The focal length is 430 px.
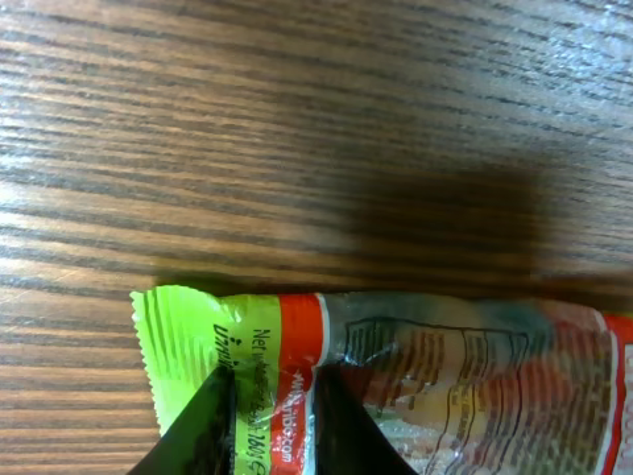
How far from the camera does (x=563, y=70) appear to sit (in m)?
0.078

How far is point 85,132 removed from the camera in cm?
6.4

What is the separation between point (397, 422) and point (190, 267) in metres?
0.053

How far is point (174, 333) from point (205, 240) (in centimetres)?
2.1

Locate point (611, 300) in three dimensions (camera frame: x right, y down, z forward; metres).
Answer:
(0.079, 0.017, 0.121)

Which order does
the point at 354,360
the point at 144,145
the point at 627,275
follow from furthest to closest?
the point at 627,275, the point at 354,360, the point at 144,145

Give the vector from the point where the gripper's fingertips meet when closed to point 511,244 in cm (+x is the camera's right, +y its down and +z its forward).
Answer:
(5.3, -3.2, 0.6)

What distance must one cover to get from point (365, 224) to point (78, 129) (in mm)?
55

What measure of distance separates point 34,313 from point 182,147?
0.155 feet

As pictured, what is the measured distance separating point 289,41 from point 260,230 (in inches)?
1.34

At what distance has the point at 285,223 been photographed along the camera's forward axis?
0.271ft

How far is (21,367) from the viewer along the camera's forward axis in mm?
88

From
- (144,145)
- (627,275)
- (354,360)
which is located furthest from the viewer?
(627,275)

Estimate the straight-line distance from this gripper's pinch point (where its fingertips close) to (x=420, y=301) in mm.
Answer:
38

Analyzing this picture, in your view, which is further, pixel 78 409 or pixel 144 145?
pixel 78 409

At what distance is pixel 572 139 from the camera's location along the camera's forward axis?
0.286ft

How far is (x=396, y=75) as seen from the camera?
0.233 feet

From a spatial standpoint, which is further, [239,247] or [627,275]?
[627,275]

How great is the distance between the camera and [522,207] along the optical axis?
94 millimetres

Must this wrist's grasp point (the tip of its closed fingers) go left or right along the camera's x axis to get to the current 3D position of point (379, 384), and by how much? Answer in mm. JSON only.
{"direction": "right", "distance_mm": 22}

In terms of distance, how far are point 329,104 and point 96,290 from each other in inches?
2.24

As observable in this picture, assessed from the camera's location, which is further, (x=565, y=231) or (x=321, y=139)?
(x=565, y=231)

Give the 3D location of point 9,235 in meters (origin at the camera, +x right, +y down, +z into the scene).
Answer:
(-0.054, 0.000, 0.070)

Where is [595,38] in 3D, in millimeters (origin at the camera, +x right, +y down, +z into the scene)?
(47, -33, 76)

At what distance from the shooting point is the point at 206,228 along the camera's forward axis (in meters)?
0.079

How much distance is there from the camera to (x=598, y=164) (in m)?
0.092

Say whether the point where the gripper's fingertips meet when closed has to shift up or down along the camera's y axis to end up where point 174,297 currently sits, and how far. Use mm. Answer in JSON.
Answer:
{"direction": "up", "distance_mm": 22}
